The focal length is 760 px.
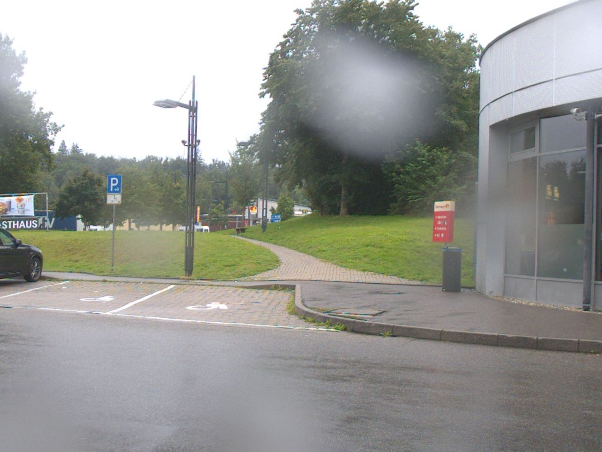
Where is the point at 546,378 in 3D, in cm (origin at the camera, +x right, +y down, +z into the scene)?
(263, 155, 828)

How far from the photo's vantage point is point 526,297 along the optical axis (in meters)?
16.2

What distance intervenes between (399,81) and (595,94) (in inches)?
1083

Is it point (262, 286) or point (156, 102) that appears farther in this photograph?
point (156, 102)

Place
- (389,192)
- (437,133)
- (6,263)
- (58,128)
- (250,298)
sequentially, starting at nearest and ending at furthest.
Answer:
(250,298)
(6,263)
(437,133)
(389,192)
(58,128)

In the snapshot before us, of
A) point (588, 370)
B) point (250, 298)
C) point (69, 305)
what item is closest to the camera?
point (588, 370)

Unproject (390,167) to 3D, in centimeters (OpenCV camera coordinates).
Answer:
(503, -316, 4325)

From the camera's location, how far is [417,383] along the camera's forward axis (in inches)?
306

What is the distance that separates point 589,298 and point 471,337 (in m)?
4.59

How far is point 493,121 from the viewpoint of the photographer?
1711cm

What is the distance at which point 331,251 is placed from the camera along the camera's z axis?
29.2 metres

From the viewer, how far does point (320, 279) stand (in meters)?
20.5

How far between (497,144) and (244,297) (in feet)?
21.5

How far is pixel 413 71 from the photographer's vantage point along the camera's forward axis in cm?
4240

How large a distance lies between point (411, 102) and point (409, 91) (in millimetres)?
7864

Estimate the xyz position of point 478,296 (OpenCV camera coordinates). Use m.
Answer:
(3.76, 1.42, 16.35)

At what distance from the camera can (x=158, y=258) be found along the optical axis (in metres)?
26.9

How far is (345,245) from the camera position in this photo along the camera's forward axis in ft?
98.7

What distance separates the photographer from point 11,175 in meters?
56.5

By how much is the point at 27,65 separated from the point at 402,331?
49430 mm

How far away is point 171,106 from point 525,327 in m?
13.7

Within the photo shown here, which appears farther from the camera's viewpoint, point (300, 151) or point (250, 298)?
point (300, 151)

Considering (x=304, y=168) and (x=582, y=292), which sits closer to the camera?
(x=582, y=292)
